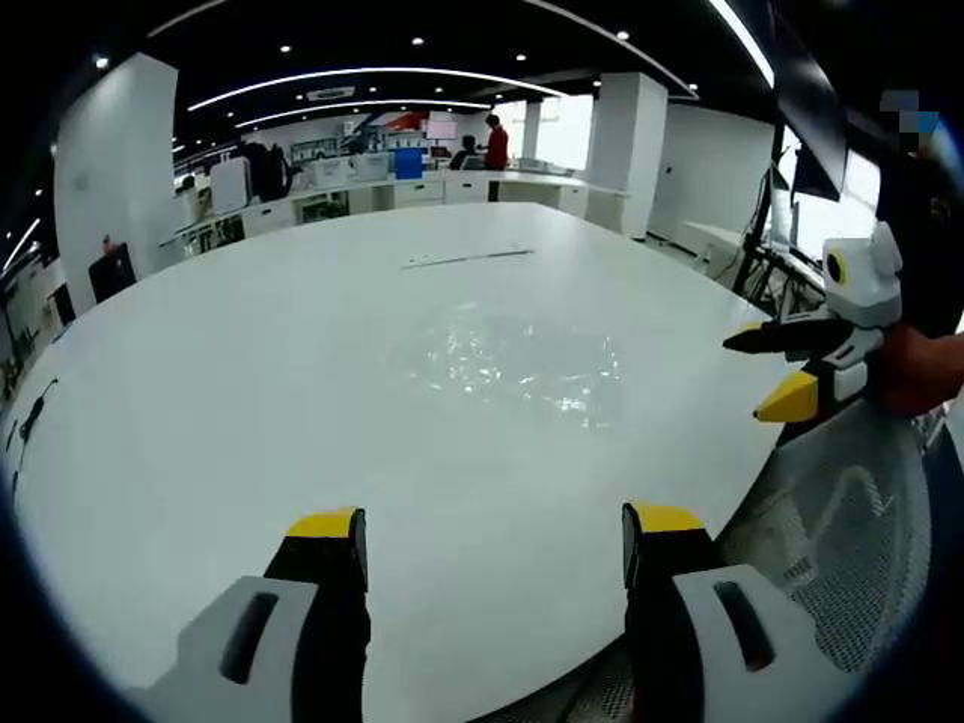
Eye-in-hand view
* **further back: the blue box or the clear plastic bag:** blue box
